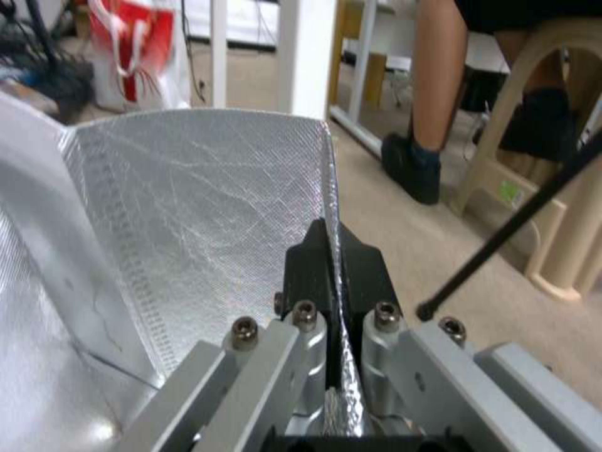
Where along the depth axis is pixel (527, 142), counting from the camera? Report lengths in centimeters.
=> 90.7 cm or so.
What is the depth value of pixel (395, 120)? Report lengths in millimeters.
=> It's roughly 1712 mm from the lens.
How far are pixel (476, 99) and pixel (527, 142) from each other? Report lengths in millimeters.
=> 1525 mm or so.
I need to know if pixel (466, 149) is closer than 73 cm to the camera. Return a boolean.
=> false
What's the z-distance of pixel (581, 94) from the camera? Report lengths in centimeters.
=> It's roughly 83.6 cm from the lens.
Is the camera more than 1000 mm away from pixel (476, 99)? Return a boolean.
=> true
